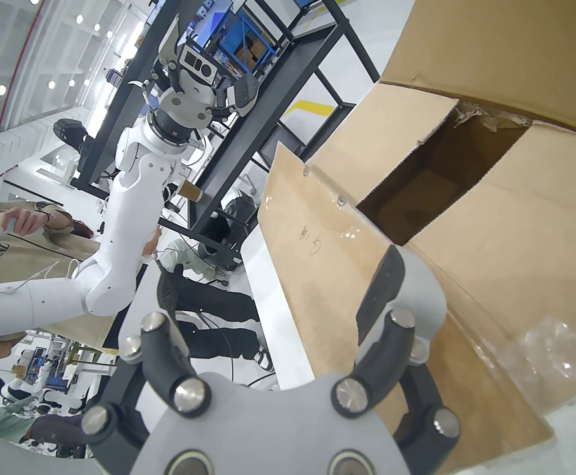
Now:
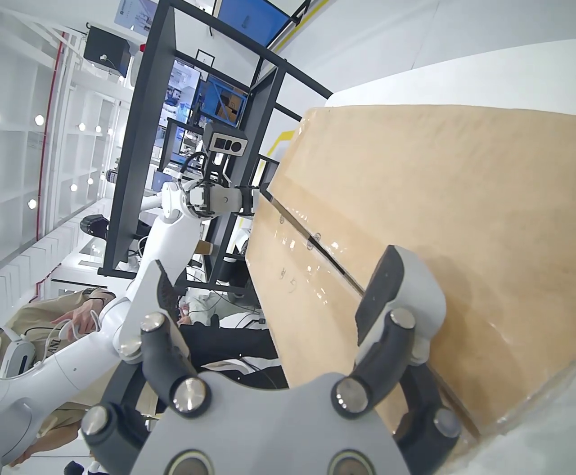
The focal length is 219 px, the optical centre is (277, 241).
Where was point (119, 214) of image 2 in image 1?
[111, 125]
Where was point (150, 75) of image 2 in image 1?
out of view
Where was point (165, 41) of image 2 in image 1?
out of view
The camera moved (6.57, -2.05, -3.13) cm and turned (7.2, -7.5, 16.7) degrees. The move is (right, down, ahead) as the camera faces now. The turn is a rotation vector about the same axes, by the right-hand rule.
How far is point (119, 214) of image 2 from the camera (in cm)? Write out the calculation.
Match in image 1: (111, 125)
Lens distortion: too large to triangulate
Estimated depth ~ 64.2 cm
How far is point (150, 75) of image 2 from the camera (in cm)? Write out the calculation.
Match in image 1: out of view, so can't triangulate
Estimated depth ~ 53.7 cm
